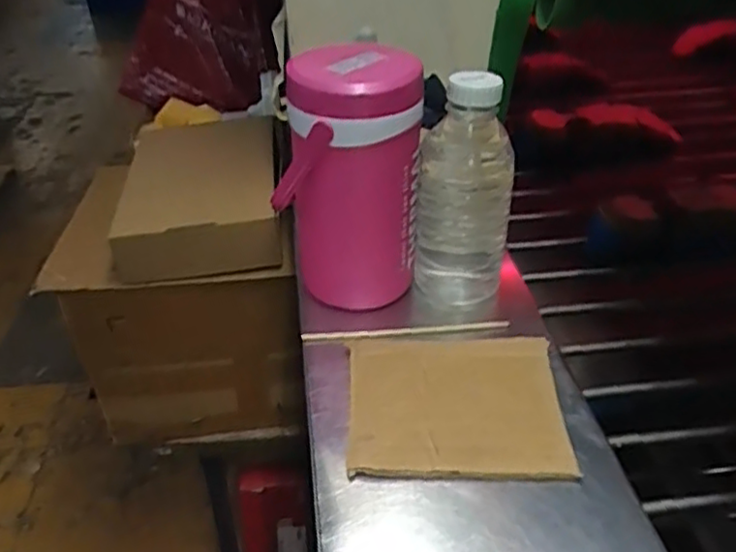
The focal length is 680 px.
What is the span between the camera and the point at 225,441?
1048 millimetres

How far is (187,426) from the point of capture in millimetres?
1032

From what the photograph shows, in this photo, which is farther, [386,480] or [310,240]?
[310,240]

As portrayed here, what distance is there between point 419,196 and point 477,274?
10.1 cm

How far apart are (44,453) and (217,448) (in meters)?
0.72

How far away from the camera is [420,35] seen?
0.87 meters

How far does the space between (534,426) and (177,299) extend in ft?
1.68

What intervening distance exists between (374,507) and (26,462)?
1322 mm

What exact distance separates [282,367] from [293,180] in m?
0.44

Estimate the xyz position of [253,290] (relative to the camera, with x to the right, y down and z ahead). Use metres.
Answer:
(-0.149, 0.018, 0.881)

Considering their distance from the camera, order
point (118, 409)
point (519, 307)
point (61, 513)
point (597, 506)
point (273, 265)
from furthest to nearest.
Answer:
point (61, 513) → point (118, 409) → point (273, 265) → point (519, 307) → point (597, 506)

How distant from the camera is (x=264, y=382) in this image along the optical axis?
3.286 ft

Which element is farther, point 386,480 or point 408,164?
point 408,164

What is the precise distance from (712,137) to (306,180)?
0.84 meters

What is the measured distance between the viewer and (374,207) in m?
0.62

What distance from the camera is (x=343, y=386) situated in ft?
1.97

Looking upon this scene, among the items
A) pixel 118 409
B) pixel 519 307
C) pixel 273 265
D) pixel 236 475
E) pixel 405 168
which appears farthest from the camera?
pixel 236 475

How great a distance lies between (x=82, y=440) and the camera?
1588mm

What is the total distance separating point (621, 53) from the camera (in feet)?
4.62

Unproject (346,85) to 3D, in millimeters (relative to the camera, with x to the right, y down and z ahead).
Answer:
(-18, -158, 567)

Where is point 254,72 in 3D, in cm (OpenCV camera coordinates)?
(-20.8, -37.3, 124.6)

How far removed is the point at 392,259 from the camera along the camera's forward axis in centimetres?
67.2

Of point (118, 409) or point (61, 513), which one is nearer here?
point (118, 409)
